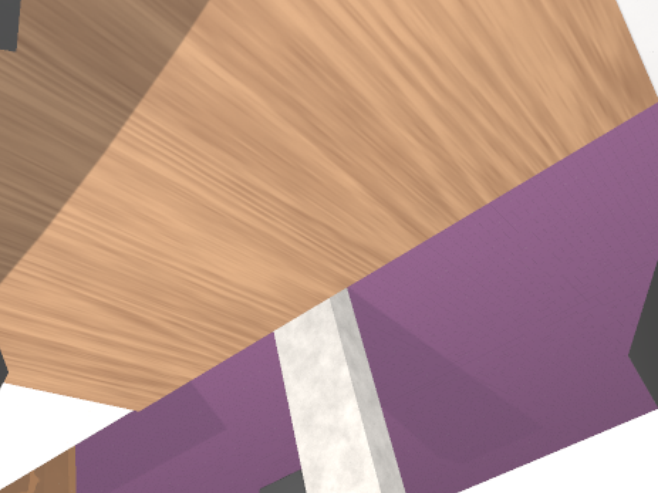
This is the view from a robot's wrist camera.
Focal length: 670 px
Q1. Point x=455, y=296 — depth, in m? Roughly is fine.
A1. approximately 2.26m

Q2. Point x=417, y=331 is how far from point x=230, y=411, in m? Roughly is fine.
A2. approximately 0.79m

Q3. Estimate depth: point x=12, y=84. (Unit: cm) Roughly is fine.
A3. approximately 23cm

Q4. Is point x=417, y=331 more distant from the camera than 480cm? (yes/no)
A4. no

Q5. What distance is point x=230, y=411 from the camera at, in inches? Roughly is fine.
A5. approximately 103in

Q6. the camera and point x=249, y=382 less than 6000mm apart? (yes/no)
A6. yes

